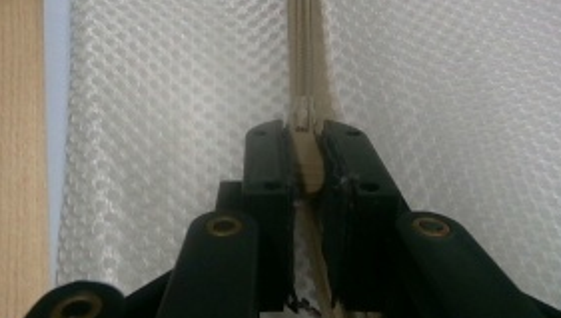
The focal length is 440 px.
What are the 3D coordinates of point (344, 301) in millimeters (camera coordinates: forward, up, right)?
(78, -25, 11)

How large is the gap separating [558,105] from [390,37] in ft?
0.18

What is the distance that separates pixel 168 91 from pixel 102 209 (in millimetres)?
38

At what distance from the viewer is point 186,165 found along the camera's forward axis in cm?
12.0

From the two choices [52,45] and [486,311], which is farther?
[52,45]

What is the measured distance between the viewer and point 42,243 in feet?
0.42

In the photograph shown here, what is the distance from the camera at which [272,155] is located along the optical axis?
87 mm

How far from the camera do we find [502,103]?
0.438 feet

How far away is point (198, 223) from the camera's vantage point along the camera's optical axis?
0.07m

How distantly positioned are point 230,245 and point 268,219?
11 mm

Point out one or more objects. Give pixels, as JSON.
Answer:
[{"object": "mesh", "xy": [166, 81]}]

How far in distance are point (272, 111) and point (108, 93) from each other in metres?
0.05

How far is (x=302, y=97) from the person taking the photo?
11.2cm

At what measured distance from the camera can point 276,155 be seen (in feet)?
0.28

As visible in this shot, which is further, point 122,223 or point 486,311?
point 122,223

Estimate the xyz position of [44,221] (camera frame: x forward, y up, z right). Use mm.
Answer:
(129, -19, -72)

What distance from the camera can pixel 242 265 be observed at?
62 mm

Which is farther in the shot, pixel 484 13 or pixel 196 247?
pixel 484 13
